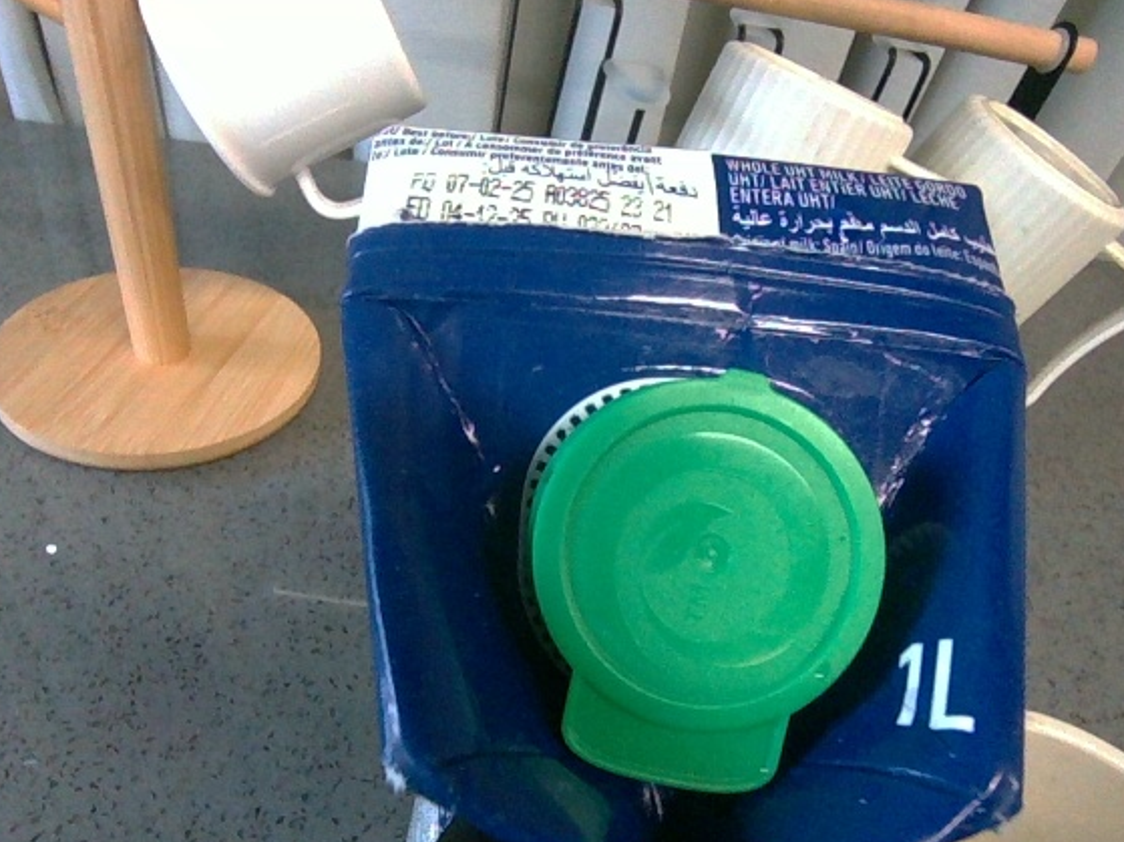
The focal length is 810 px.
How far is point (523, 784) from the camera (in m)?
0.069
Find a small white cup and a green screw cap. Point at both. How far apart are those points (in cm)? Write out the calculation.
Small white cup: at (276, 55), depth ≈ 23.8 cm
Green screw cap: at (700, 565), depth ≈ 6.7 cm
Gap in the image plane ≈ 16.0 cm
Depth gap = 23.8 - 6.7 = 17.1 cm
Distance = √(gap in the image plane² + depth gap²) = √(16.0² + 17.1²) = 23.4 cm
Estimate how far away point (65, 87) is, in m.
0.473
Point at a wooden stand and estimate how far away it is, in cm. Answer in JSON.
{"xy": [125, 266], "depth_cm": 29.5}
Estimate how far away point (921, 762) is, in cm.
6.5
